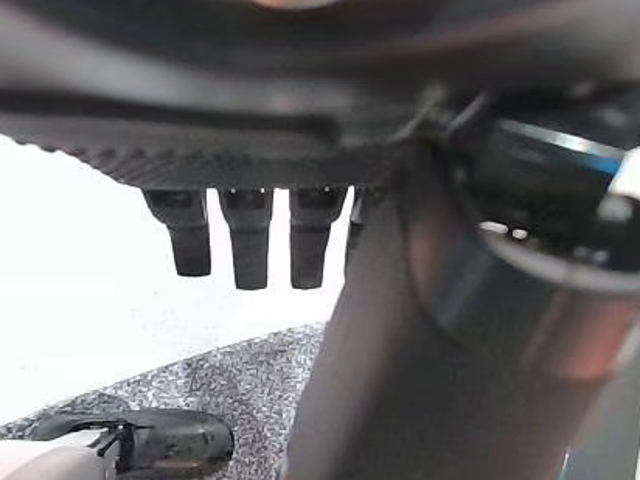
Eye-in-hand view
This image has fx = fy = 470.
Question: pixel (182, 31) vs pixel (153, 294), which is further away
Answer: pixel (153, 294)

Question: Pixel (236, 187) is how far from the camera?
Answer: 82 mm

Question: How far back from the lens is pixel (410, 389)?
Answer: 67 mm

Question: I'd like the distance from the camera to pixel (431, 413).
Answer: 66 mm

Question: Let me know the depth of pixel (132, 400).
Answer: 466 mm

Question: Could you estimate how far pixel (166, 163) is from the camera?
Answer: 70 mm

